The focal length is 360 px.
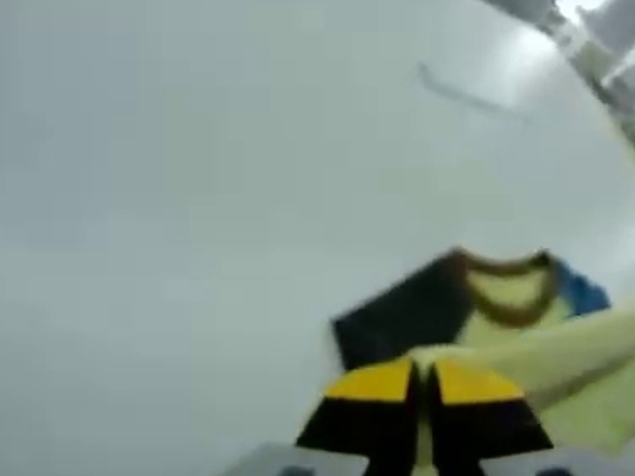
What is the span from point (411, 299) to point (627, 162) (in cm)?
77.9

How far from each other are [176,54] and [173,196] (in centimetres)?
16.3

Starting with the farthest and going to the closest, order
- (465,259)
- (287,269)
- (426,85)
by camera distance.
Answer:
(426,85)
(465,259)
(287,269)

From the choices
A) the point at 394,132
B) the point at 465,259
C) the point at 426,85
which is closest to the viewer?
the point at 465,259

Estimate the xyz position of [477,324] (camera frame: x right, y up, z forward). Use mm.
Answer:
(118, -69, 249)

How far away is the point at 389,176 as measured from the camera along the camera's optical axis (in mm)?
308

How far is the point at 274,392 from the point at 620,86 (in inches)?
163.61

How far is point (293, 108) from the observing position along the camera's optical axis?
1.022 ft

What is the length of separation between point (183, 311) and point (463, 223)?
24.6 cm

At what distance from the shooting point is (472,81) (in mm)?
469

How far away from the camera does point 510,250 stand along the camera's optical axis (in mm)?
309

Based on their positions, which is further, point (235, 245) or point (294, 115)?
point (294, 115)

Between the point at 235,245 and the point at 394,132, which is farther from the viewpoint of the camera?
the point at 394,132

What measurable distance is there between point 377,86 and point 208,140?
20.8 cm

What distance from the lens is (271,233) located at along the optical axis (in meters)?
0.245

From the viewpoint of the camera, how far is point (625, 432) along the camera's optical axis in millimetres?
229

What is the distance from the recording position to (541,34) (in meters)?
0.907

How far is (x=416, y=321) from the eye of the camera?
23.7 cm

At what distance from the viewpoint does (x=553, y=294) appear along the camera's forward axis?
28.9cm

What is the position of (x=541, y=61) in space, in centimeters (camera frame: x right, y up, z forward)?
(55.3, 46.2, 71.2)

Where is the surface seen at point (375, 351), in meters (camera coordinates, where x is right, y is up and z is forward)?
(0.034, -0.072, 0.217)

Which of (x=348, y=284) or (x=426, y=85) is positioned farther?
(x=426, y=85)

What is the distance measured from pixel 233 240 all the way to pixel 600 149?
740 millimetres
